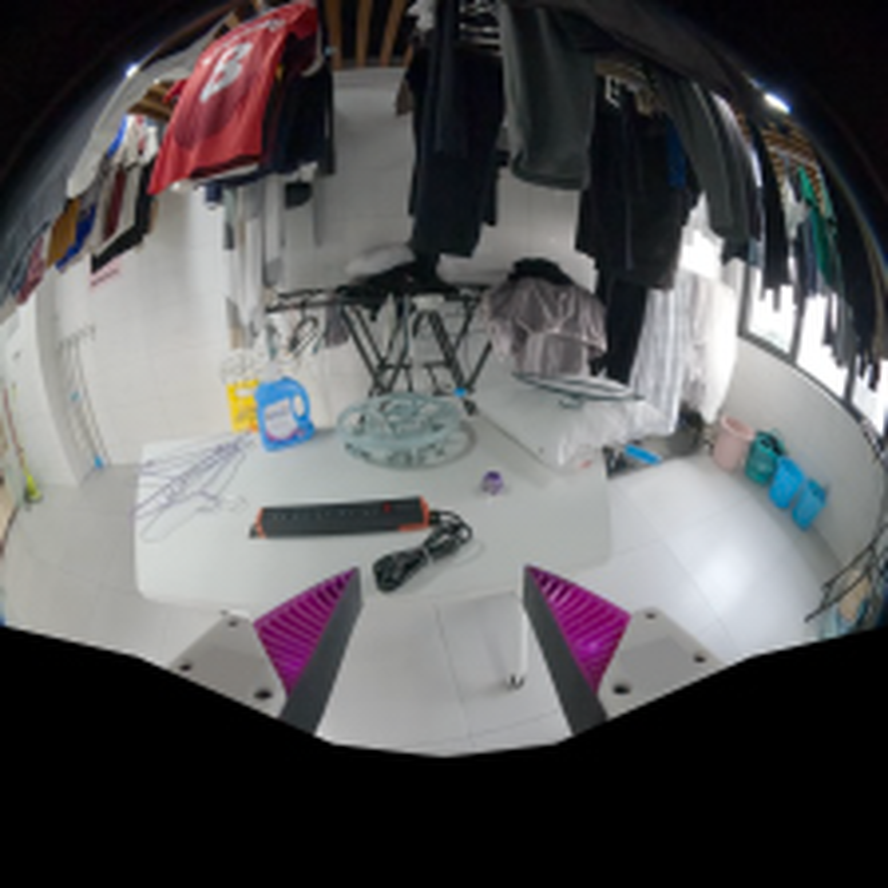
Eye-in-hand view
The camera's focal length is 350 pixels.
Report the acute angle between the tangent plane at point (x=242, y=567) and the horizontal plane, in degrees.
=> Approximately 0°.
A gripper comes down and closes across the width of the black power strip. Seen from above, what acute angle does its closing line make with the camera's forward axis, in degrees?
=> Approximately 11°.
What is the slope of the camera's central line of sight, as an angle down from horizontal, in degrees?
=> Approximately 30°.
